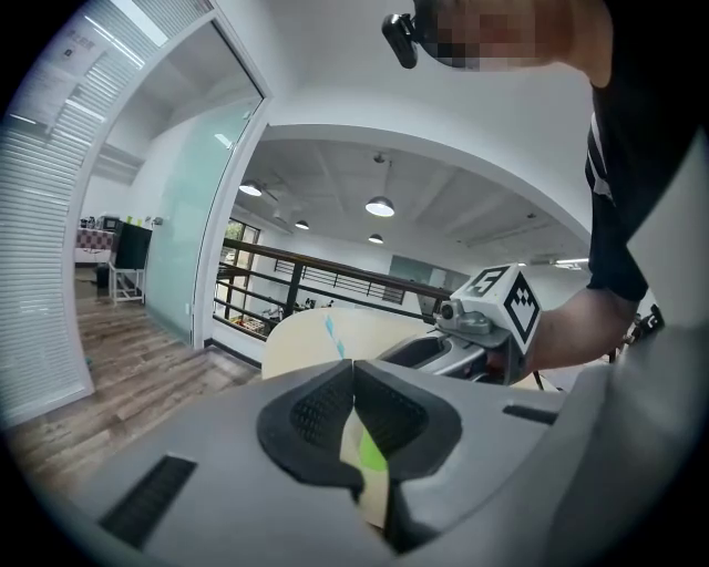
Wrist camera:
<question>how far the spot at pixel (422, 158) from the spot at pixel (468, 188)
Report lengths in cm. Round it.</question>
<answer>~143 centimetres</answer>
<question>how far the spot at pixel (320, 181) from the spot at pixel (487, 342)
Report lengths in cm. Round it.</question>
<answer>~543 centimetres</answer>
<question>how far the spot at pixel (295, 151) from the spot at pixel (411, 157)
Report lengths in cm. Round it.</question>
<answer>~264 centimetres</answer>
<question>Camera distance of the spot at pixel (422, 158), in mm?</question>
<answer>2904 millimetres.</answer>
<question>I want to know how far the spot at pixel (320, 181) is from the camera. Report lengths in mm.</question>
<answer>It's 4495 millimetres away.</answer>
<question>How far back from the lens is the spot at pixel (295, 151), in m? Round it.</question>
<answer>Approximately 3.22 metres.</answer>
